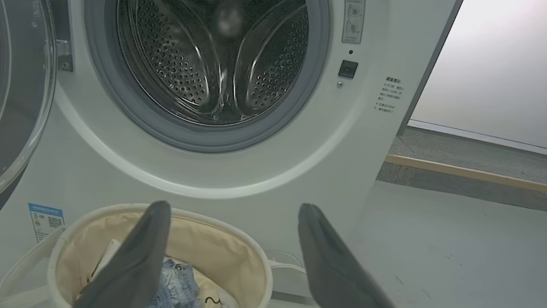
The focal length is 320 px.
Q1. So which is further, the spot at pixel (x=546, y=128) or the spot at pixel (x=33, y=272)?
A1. That would be the spot at pixel (x=546, y=128).

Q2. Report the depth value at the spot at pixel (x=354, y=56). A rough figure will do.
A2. I'd say 45 cm.

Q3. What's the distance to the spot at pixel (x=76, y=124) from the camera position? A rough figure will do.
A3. Approximately 48 cm.

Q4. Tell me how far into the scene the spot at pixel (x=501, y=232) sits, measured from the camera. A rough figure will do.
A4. It's roughly 114 cm from the lens.

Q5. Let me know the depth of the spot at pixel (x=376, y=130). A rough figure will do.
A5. Approximately 48 cm.

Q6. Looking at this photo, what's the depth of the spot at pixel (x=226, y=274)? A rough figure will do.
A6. Estimated at 54 cm.

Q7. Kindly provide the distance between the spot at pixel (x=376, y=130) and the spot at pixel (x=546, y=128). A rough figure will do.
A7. About 158 cm.

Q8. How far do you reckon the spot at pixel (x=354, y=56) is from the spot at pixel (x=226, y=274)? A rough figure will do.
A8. They're about 40 cm apart.

